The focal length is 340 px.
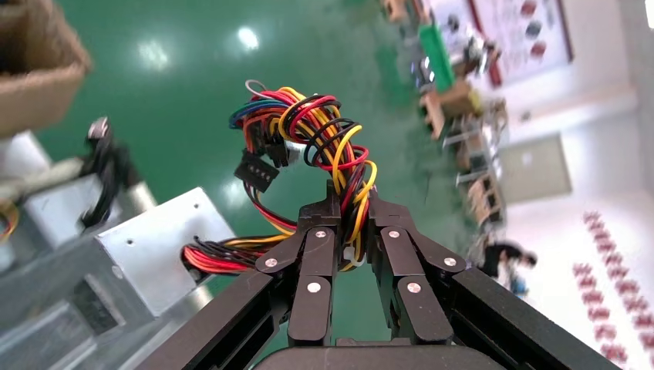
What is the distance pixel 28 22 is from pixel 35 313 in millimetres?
389

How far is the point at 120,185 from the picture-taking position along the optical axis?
0.462m

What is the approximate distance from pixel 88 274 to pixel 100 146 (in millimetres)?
235

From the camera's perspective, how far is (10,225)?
1.113ft

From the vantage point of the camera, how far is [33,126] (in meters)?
0.471

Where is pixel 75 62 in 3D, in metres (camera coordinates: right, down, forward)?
(-0.332, -0.165, 0.434)

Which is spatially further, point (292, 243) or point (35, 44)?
point (35, 44)

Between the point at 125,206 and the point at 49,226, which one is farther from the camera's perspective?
the point at 125,206

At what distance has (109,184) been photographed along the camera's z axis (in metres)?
0.419

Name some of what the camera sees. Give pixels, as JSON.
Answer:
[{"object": "power supply", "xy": [154, 246]}]

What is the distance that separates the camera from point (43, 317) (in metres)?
0.472

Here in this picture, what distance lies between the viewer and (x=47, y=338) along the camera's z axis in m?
0.471

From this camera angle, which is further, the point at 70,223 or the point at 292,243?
the point at 70,223

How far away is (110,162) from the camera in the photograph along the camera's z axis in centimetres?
43.4

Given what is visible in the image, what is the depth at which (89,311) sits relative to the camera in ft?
1.708

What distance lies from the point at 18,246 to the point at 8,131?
18.5cm

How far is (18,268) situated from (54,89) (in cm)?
25.1

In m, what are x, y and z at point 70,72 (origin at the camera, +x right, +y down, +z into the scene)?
(-0.328, -0.147, 0.421)
